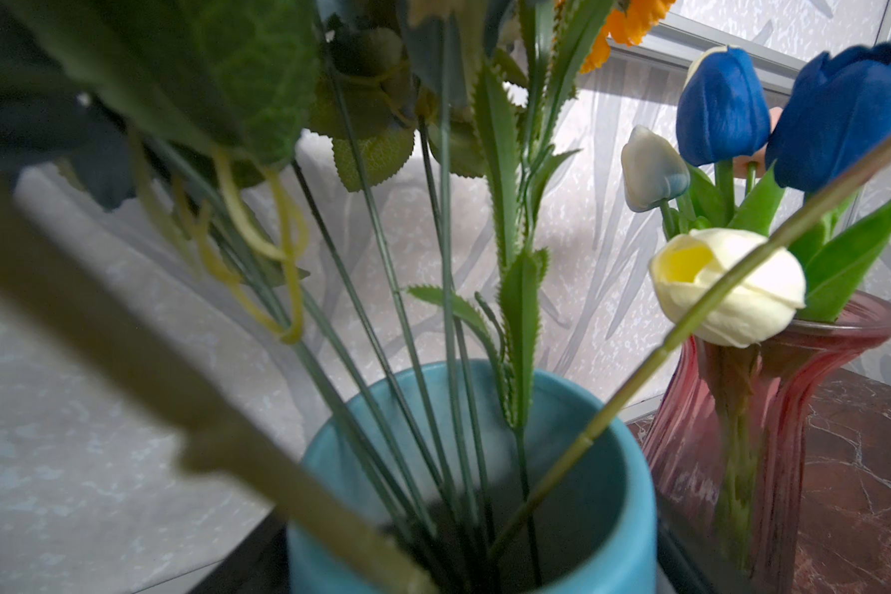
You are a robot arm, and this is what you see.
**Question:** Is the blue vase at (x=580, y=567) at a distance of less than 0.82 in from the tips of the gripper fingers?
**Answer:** No.

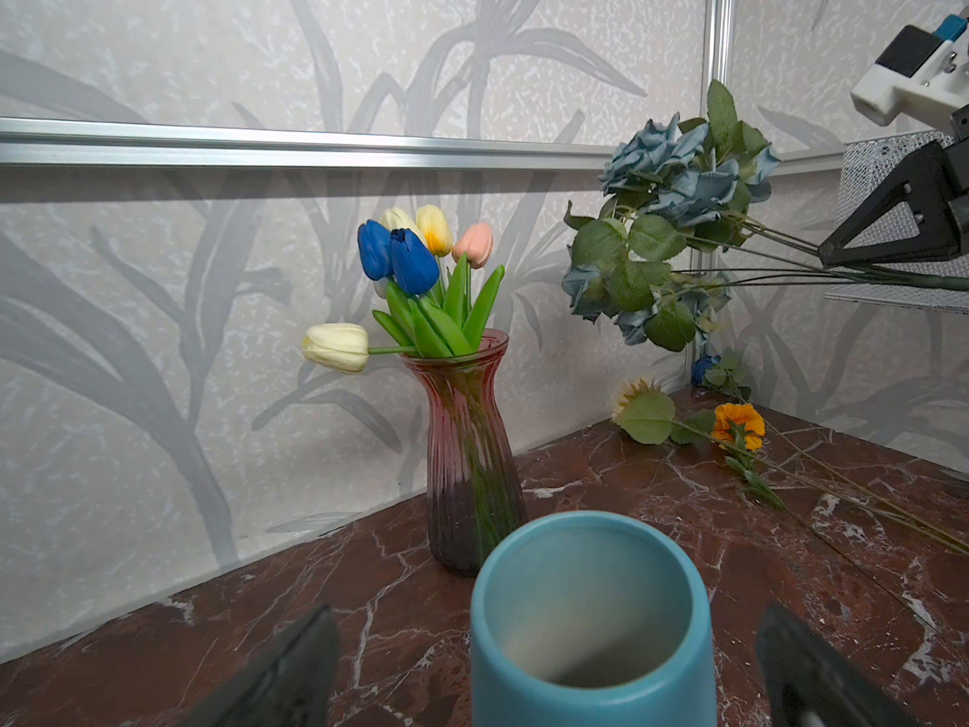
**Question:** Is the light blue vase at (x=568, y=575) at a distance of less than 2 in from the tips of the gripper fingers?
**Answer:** No.

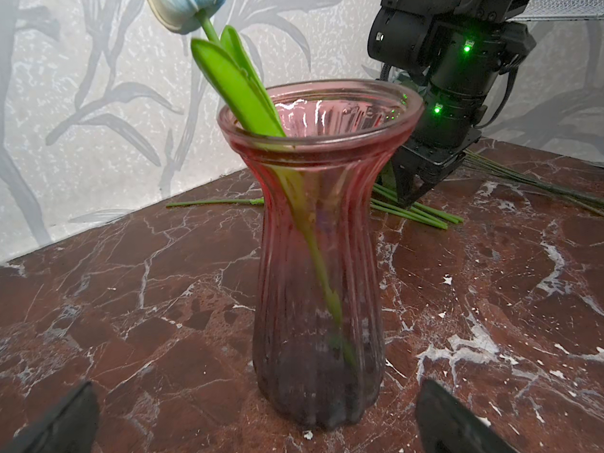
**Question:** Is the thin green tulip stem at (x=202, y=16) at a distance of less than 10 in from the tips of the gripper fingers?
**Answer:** Yes.

